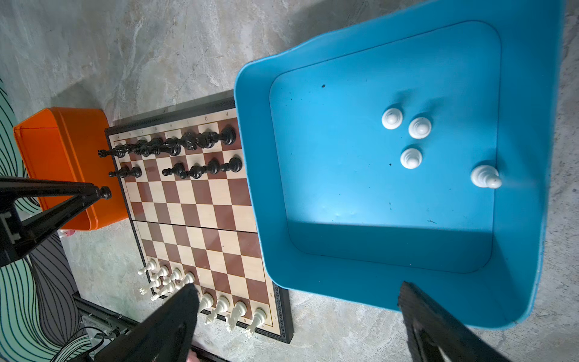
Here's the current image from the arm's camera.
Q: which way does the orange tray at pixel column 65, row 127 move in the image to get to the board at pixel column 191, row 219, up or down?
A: Down.
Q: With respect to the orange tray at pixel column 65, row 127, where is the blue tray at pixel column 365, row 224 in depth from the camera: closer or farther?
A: Closer.
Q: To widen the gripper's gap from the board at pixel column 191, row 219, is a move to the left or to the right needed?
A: Right.
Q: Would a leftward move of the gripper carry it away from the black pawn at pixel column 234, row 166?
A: No.
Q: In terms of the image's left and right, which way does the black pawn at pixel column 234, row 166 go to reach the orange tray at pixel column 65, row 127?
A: Left.
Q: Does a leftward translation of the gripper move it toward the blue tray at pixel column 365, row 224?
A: No.
